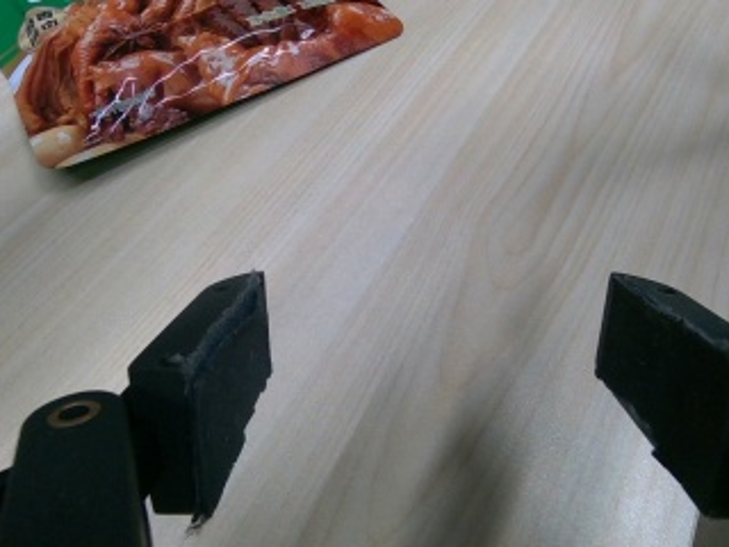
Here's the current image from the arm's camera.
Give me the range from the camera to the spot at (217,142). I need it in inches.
Depth: 7.7 in.

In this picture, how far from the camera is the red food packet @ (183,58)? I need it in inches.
That's 8.2 in.

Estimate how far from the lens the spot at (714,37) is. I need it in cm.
Roughly 21.0 cm from the viewpoint.

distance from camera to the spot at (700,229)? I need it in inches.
Maybe 6.3 in.

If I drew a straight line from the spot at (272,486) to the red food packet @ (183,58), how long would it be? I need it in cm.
About 17.1 cm.

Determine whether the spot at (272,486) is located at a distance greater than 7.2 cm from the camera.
Yes

